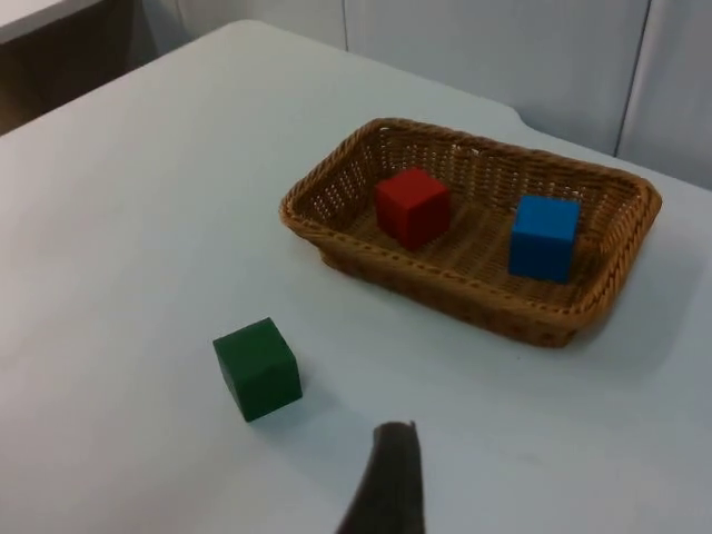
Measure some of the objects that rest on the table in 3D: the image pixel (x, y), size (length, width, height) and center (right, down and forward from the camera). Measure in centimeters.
- green cube: [258, 367]; [5.1, 5.0, 4.9]; [-7.5, 8.3, 52.0] cm

